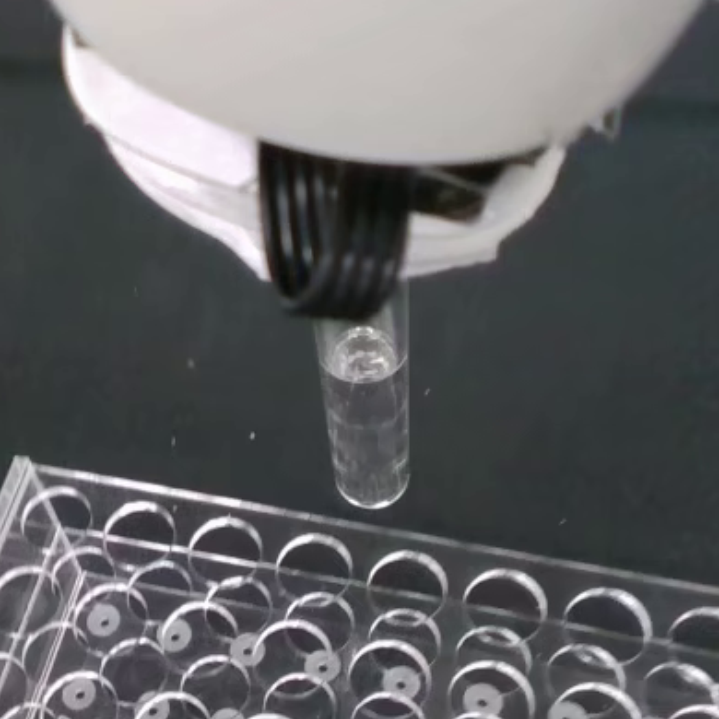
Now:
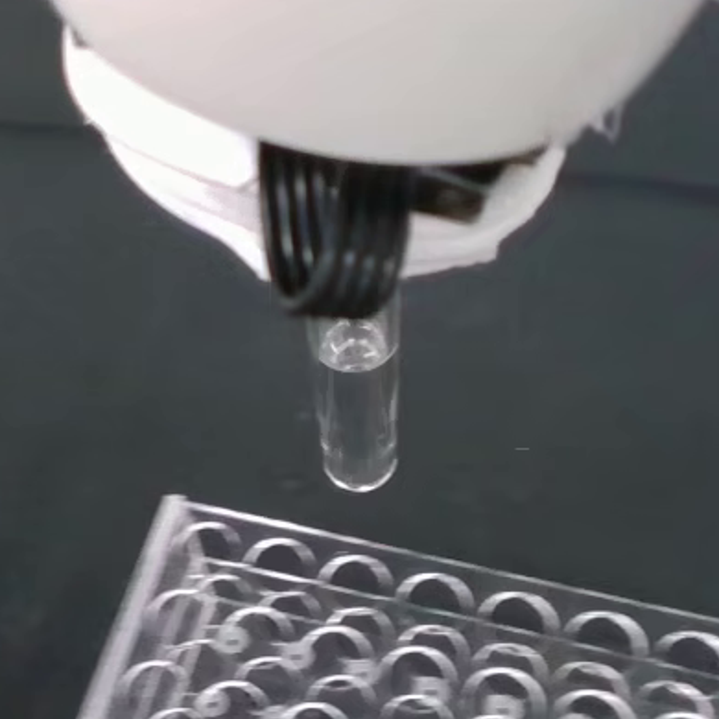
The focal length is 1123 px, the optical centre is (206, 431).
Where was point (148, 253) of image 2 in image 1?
[16, 192]
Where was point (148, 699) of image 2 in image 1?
out of view
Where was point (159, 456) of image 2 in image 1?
[27, 417]
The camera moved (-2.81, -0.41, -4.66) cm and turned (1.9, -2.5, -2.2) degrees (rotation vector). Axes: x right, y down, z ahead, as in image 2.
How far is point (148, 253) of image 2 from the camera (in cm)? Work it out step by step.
Same point in image 1: (16, 192)
Lens distortion: small
Corrected for the turn = (16, 192) rotated by (-1.9, 2.5, 2.2) degrees = (76, 226)
Parallax in x = 76 - 148 = -72 px
Pixels from centre = 76 - 206 = -130 px
Depth = (focal length × move right - pixels from centre × move ahead) / parallax = (1123 × (-2.81) - (-130) × (-4.66)) / (-72) = (-3155.63 - 605.8) / (-72) = -3761.43 / (-72) = 52.2 cm
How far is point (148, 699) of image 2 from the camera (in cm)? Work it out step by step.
Same point in image 1: out of view, so can't triangulate
Depth by eye ≈ 36.2 cm
